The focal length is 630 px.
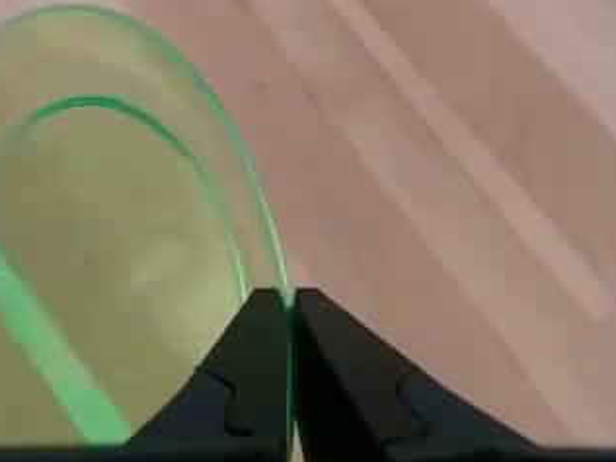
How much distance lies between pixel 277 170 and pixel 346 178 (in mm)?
29

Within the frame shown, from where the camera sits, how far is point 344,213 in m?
0.266

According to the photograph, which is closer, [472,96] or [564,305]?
[564,305]

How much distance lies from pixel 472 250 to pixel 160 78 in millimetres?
156

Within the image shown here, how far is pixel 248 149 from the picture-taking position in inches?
10.85

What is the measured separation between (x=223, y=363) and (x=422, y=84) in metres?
0.234

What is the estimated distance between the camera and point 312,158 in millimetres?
275

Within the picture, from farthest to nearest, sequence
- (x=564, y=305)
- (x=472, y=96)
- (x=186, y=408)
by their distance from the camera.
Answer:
(x=472, y=96) > (x=564, y=305) > (x=186, y=408)

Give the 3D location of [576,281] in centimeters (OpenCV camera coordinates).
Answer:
(10.2, 1.9, 25.8)

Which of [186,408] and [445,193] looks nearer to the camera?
[186,408]

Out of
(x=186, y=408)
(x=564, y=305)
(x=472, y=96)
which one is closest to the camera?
(x=186, y=408)

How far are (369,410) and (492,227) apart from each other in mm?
208

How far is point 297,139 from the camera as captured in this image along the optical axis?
0.277m

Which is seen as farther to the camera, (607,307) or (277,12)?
(277,12)

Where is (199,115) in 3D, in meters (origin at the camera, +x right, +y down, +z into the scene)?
(-0.049, -0.052, 0.281)

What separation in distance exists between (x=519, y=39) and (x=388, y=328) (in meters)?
0.146

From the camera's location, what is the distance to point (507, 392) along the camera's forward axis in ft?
0.798

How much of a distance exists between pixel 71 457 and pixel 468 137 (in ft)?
0.862

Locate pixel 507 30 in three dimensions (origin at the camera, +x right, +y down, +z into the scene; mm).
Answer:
(89, -91, 299)

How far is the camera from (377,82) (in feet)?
0.945

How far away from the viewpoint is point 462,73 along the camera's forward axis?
29.1 cm

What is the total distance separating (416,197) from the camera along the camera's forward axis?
26.9cm

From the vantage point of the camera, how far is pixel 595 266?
0.261 meters
